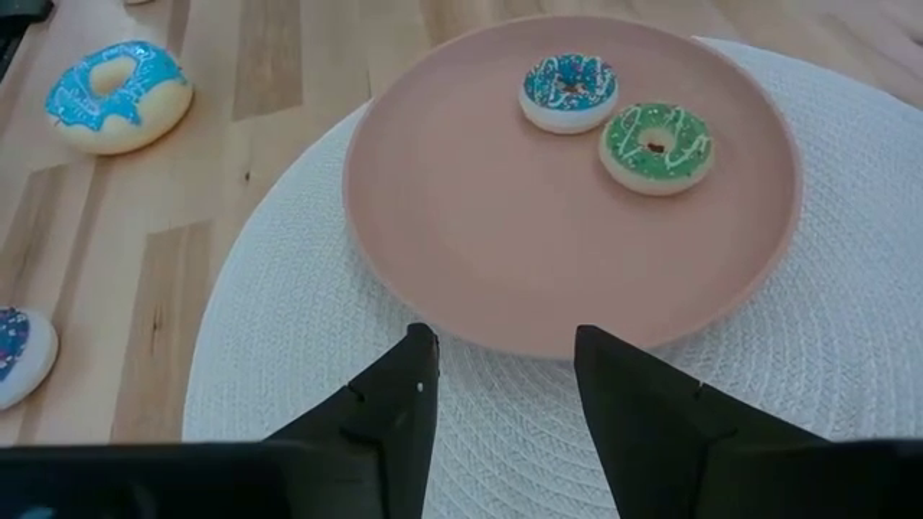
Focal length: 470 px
Euclidean the small blue mini donut at (120, 95)–the pink plate at (517, 247) (millimetres) = 250
the mini green donut at (655, 143) range from camera (millimetres) = 216
grip width for the small blue mini donut at (120, 95) (millimetres) = 76
the pink plate at (517, 247) depth estimate (millimetres) = 210
gripper opening for the mini green donut at (655, 143) (millimetres) = 47
